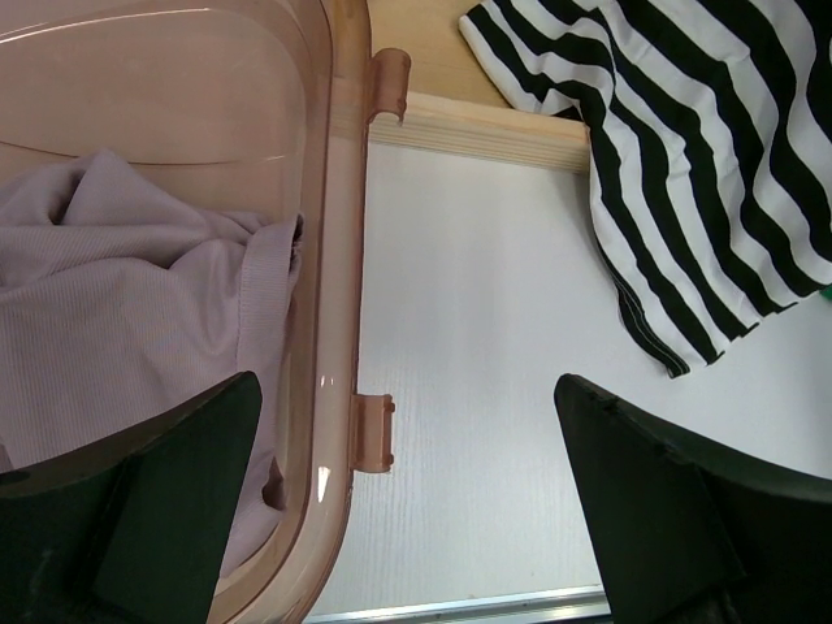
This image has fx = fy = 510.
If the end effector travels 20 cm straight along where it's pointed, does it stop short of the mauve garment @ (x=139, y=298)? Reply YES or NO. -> NO
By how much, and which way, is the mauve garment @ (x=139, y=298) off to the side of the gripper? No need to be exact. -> Left: 13 cm
